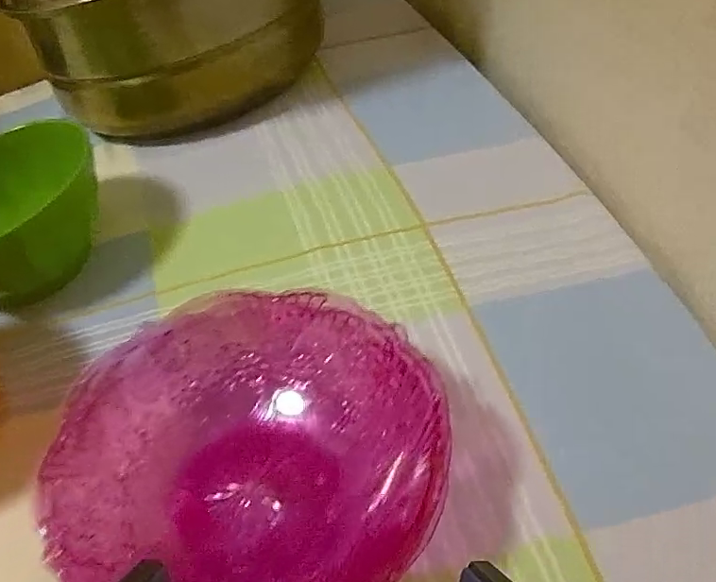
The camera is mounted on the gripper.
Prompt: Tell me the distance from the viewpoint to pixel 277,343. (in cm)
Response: I'd estimate 34.8 cm.

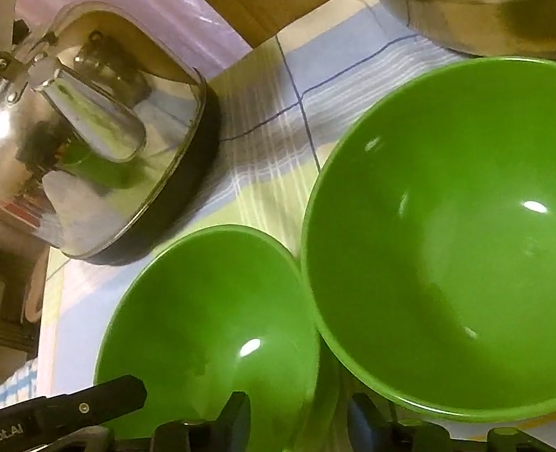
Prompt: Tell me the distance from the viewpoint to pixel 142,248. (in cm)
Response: I'd estimate 38.8 cm.

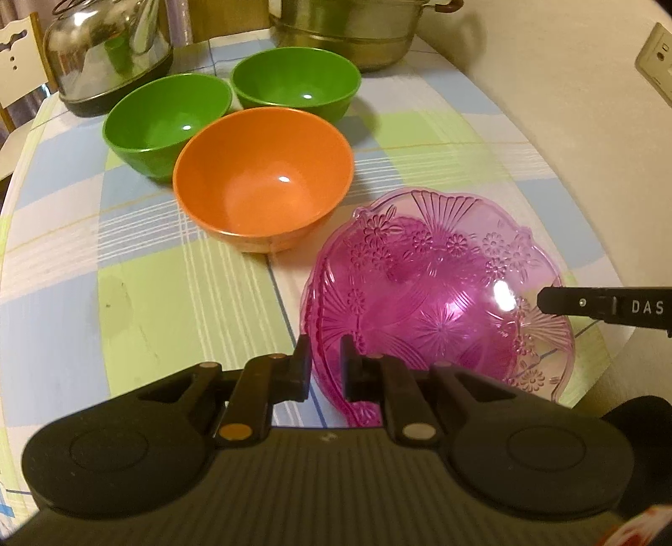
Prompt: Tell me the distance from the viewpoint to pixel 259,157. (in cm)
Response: I'd estimate 29.7 cm.

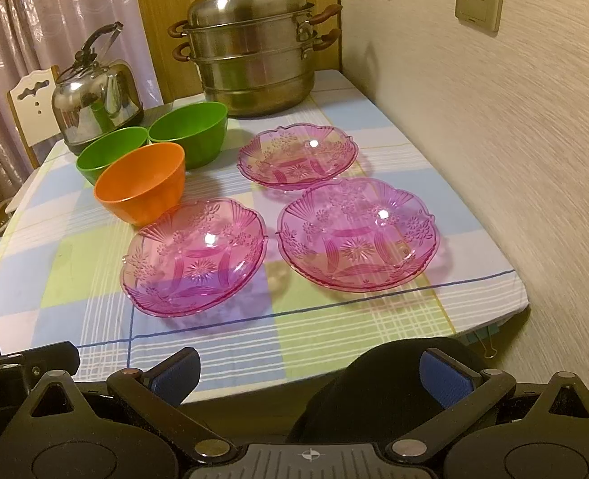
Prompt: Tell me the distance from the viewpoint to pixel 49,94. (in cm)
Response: I'd estimate 128.8 cm.

